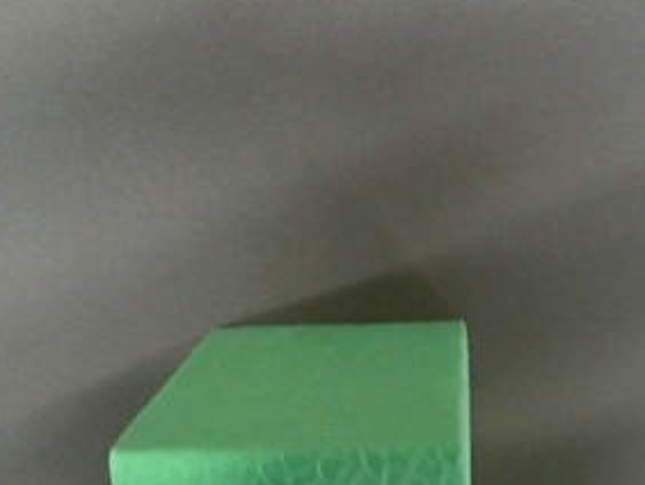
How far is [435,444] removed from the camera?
0.149m

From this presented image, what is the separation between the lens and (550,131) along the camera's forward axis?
18.5 centimetres

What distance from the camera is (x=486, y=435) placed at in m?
0.208

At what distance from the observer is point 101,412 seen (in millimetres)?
220

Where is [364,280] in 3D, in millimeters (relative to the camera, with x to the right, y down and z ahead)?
(10, 9, 201)

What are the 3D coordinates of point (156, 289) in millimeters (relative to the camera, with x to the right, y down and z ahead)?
(-37, 11, 208)

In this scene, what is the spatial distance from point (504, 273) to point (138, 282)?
0.274 feet

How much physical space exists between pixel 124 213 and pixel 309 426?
0.236 ft

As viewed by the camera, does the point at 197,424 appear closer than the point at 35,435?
Yes

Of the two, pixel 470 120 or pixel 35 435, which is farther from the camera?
pixel 35 435

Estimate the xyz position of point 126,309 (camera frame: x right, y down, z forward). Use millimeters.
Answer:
(-45, 16, 211)

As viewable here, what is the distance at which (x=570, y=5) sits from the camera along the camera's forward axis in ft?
0.580

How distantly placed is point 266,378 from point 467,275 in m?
0.051

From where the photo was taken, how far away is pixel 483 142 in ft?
0.616

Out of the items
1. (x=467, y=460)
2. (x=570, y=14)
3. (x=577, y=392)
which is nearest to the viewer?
(x=467, y=460)

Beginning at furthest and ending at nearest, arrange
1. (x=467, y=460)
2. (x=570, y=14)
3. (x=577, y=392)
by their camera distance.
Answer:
1. (x=577, y=392)
2. (x=570, y=14)
3. (x=467, y=460)

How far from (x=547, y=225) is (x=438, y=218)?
24mm

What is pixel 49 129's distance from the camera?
0.200 meters

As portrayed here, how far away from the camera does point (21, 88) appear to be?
198 mm

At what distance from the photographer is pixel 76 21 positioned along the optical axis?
0.192m

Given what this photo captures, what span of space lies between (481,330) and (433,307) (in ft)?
0.040

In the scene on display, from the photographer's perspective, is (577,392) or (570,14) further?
(577,392)
